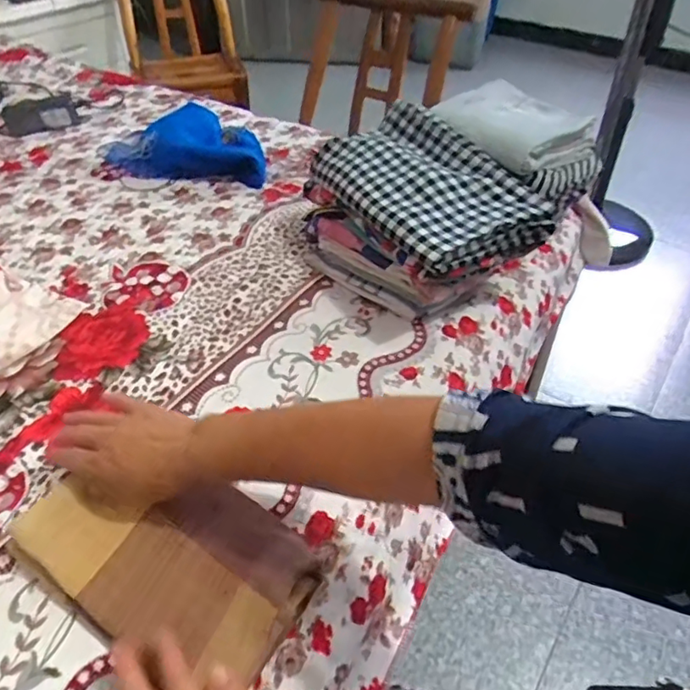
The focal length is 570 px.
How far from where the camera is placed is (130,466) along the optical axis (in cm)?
43.1

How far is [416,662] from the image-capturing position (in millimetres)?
836

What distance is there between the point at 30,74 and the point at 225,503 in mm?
1179

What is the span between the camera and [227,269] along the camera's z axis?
2.405 feet

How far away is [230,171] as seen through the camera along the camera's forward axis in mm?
890

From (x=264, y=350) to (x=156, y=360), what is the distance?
11.7cm

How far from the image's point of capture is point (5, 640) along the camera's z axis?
1.308 feet

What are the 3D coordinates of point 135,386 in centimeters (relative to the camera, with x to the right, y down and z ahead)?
(-21.7, 4.2, 58.4)

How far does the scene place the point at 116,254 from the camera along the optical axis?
75.7 cm

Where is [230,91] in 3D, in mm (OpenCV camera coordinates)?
(-339, -747, 1669)

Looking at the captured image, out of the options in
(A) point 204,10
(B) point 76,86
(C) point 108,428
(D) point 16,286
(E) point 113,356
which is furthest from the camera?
(A) point 204,10

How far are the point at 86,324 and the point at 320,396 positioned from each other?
0.30 m

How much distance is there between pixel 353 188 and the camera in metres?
0.65

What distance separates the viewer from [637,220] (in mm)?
1610

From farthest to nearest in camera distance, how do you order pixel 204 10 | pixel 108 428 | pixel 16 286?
1. pixel 204 10
2. pixel 16 286
3. pixel 108 428

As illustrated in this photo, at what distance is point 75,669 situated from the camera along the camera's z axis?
0.38 metres

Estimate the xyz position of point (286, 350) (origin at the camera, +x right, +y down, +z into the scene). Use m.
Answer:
(-0.063, 0.006, 0.610)

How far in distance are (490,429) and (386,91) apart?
43.35 inches

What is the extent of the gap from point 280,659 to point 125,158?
81.0 cm

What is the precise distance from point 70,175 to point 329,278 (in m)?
0.51

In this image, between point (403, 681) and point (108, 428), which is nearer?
point (108, 428)

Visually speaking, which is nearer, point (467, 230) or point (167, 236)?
point (467, 230)

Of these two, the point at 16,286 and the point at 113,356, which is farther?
the point at 16,286
